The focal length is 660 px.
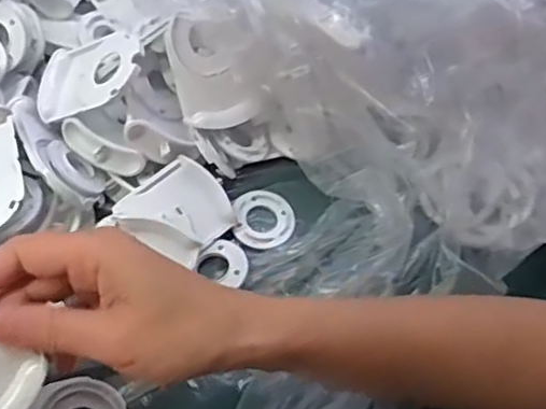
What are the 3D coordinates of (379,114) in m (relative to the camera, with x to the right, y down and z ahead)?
(0.066, -0.056, 0.419)

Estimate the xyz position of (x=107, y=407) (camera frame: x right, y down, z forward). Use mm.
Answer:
(-96, 117, 370)

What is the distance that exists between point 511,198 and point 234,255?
0.184 meters

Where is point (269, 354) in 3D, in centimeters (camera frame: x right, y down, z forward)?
(-0.2, 6.9, 30.3)

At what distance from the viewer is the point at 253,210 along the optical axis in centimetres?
45.4

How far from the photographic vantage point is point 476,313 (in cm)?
33.8

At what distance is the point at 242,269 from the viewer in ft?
1.364

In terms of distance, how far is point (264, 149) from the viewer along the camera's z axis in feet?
1.510

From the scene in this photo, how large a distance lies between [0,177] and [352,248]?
0.224 metres

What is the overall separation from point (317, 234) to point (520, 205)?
0.132 meters

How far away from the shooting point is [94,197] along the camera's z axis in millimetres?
417

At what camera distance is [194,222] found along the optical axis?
1.412ft

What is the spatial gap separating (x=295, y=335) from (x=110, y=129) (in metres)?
0.212

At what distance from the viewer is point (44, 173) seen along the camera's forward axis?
39.2 centimetres

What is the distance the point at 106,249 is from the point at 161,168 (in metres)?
0.153

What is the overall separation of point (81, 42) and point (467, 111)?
0.878 ft

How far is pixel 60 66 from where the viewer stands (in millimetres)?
440

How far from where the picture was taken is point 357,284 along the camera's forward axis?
1.304ft
